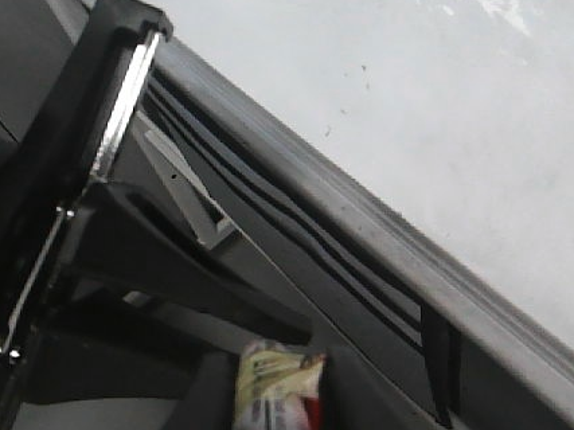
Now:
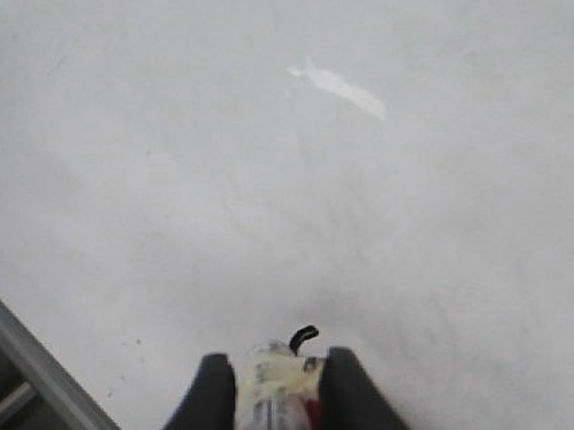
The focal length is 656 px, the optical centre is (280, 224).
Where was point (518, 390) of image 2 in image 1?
out of view
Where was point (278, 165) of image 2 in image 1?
out of view
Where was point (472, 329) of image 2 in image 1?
out of view
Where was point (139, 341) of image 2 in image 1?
[365, 63]
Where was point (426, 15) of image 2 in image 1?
out of view
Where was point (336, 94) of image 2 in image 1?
out of view
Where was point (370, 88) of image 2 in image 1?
out of view
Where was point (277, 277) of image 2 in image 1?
out of view
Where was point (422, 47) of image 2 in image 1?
out of view
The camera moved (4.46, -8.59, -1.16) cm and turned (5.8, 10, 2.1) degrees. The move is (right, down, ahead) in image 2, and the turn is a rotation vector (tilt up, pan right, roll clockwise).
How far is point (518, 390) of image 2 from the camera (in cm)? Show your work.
Match in image 1: out of view, so can't triangulate
Depth by eye ≈ 18.4 cm
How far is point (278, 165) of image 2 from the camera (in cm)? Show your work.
Match in image 1: out of view, so can't triangulate
Depth by eye ≈ 22.9 cm
